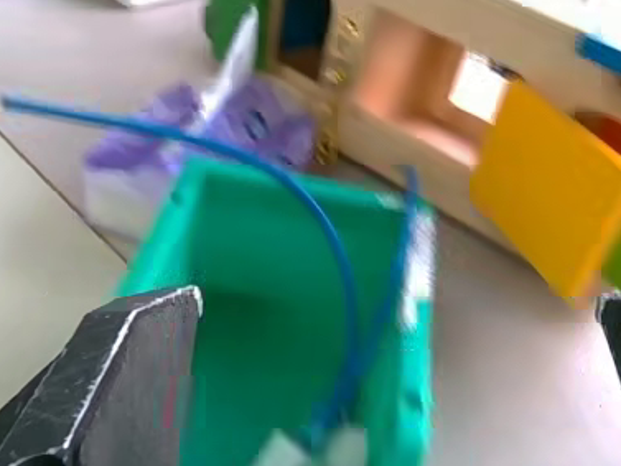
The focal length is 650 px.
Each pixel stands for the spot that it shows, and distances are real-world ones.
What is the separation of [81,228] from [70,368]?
0.340 metres

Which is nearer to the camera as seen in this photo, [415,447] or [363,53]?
[415,447]

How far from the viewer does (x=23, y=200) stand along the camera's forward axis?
1.338ft

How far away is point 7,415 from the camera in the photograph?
0.064 m

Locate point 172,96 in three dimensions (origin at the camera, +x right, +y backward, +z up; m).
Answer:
(-0.087, -0.429, 0.086)

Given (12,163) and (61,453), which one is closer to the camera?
(61,453)

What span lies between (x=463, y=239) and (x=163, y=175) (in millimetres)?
194

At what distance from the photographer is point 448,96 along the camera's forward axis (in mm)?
502

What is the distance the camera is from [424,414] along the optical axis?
0.671 ft

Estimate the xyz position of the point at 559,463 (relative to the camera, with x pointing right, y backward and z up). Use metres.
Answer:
(0.117, -0.289, -0.108)

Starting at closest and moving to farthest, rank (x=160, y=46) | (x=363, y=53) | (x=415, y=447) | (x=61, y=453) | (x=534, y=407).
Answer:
(x=61, y=453) → (x=415, y=447) → (x=534, y=407) → (x=363, y=53) → (x=160, y=46)

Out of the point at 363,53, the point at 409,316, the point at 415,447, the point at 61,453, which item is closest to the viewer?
the point at 61,453

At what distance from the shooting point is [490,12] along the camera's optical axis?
14.34 inches

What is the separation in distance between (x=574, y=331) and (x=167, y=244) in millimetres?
237

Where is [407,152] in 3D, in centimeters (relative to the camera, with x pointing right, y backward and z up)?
(6.6, -44.0, 5.4)

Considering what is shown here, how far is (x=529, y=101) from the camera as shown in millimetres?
350

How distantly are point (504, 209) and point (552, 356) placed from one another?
8.8cm

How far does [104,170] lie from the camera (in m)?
0.362

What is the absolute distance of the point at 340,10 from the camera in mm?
420

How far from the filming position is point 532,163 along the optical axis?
1.145ft

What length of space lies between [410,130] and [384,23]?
0.070 metres

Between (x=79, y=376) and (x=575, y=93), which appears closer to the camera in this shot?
(x=79, y=376)

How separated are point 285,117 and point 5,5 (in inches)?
13.19
